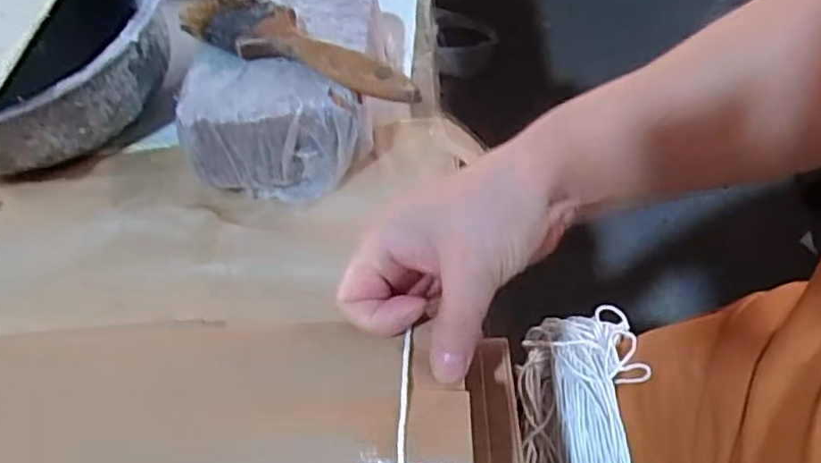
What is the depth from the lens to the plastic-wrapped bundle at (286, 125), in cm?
42.1
